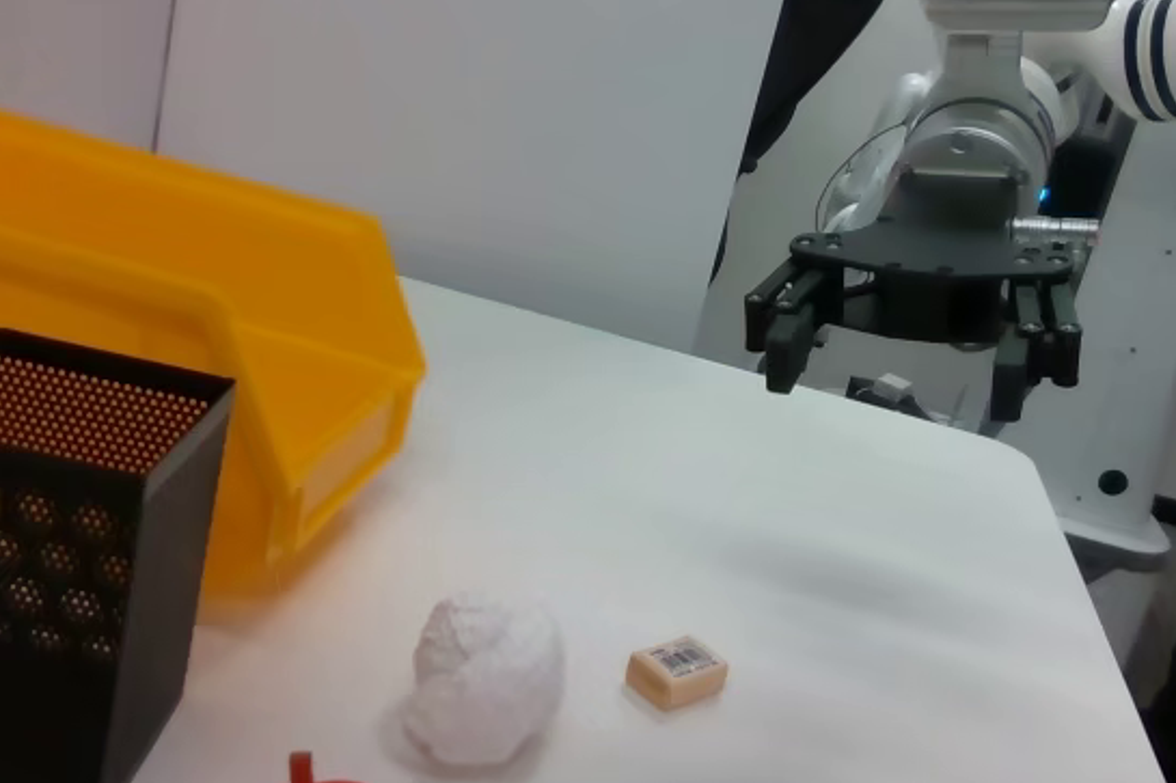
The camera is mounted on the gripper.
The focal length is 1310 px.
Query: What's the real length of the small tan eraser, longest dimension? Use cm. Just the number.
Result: 3.5
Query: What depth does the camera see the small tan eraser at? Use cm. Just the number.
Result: 46.9
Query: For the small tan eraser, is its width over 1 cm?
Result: yes
